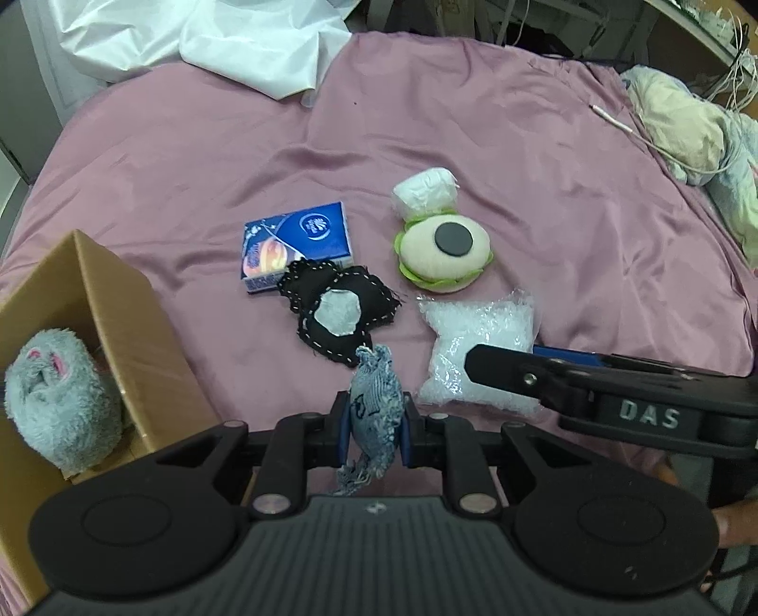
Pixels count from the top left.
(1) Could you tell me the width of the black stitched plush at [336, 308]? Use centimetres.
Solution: About 6.1 cm, judging by the image.
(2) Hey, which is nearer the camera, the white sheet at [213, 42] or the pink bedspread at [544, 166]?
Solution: That's the pink bedspread.
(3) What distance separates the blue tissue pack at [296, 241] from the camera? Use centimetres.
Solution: About 21.5 cm.
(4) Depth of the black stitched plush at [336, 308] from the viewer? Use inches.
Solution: About 7.9 in.
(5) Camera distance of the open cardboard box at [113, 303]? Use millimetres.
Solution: It's roughly 135 mm from the lens.
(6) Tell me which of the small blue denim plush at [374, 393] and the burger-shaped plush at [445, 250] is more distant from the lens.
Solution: The burger-shaped plush, I'd say.
